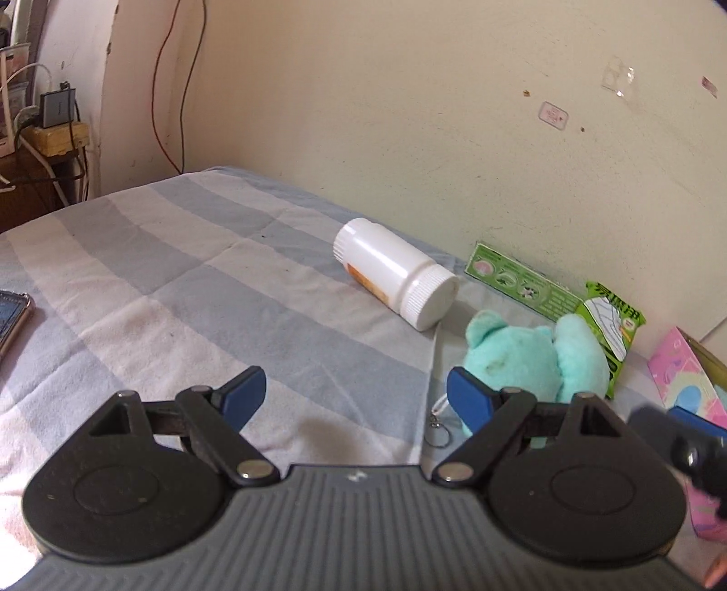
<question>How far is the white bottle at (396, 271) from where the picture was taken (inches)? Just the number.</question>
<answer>9.3</answer>
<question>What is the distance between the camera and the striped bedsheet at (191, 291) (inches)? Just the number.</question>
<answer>8.3</answer>
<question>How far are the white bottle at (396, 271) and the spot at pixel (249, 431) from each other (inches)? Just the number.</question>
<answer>5.7</answer>
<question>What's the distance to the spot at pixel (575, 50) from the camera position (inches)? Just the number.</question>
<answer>9.1</answer>
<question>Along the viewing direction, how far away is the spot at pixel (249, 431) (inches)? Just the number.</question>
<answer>5.7</answer>
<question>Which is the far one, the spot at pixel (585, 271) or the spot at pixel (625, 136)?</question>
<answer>spot at pixel (585, 271)</answer>
